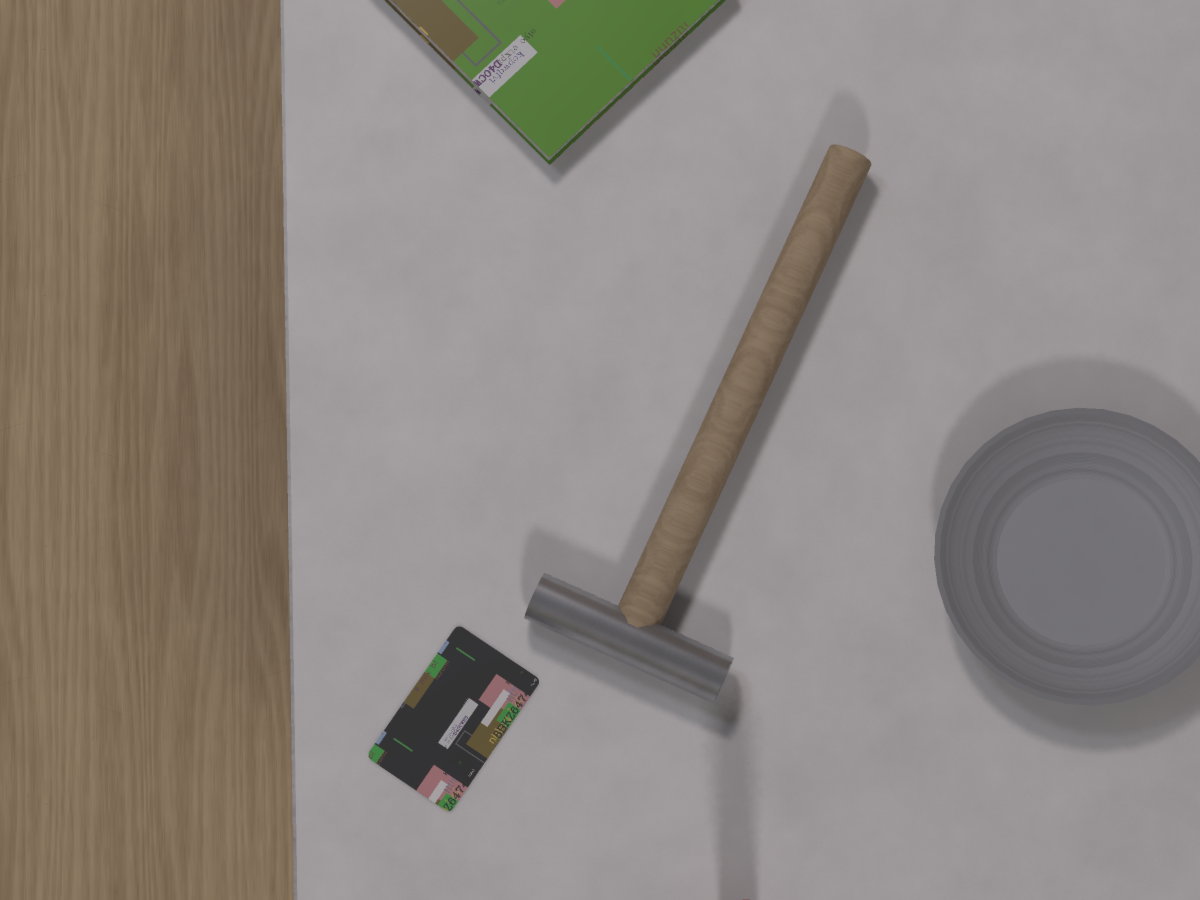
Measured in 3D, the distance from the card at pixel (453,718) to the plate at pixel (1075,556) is thirty-four centimetres.
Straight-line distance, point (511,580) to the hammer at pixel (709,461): twelve centimetres.
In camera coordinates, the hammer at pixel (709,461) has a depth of two hundred thirty-two centimetres.
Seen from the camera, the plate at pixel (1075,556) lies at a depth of two hundred thirty-three centimetres.
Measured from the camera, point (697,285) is two hundred thirty-seven centimetres away.
